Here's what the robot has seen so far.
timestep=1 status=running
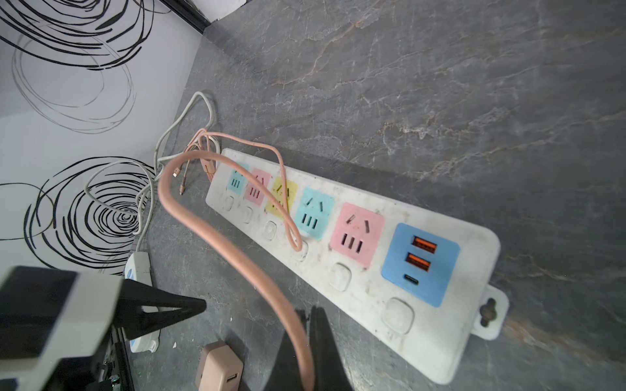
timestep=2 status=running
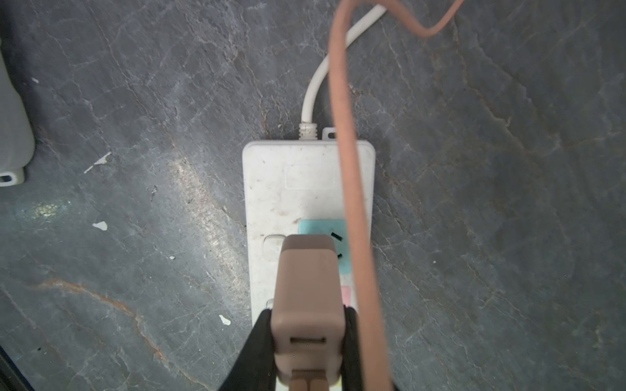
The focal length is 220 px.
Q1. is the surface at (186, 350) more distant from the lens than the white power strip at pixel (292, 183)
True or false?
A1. true

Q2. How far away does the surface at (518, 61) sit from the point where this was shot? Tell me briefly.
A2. Around 5.7 in.

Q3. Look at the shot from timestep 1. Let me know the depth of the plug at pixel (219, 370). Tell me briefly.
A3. It's 8.7 in away.

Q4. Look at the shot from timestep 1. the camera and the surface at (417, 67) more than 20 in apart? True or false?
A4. false

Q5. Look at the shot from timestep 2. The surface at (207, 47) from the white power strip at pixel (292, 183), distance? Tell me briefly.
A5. 4.0 in or so.

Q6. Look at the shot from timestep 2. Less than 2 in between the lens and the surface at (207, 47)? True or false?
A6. false

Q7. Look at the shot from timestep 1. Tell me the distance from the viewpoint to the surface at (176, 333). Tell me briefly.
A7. About 13.2 in.

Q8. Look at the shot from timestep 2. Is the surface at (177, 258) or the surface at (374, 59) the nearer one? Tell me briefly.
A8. It looks like the surface at (374, 59) is nearer.

